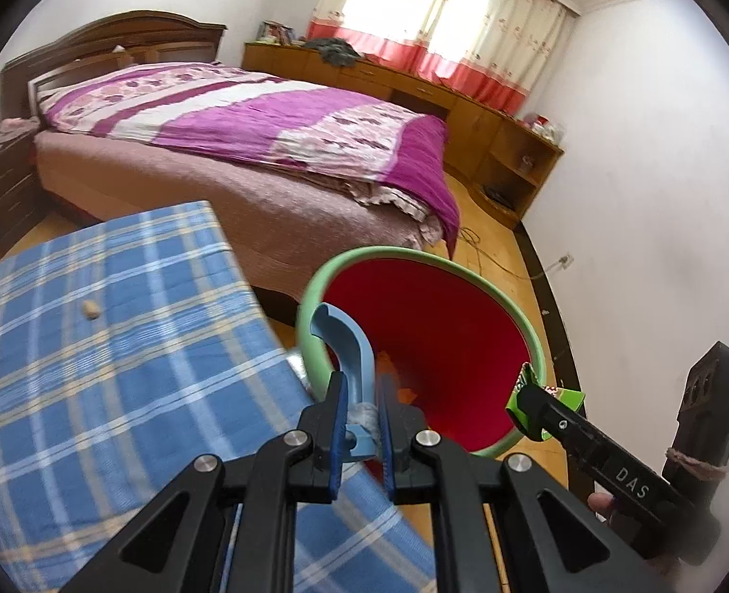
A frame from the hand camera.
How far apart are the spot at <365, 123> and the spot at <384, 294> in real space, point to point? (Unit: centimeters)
98.0 centimetres
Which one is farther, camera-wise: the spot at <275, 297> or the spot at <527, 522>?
the spot at <275, 297>
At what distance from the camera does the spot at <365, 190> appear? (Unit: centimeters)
64.1 centimetres
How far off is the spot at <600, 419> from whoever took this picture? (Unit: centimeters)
79.7 centimetres
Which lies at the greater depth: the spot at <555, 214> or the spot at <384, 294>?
the spot at <555, 214>
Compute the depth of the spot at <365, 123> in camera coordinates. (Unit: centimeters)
105.6 centimetres
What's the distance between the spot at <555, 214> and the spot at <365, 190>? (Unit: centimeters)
161.8 centimetres
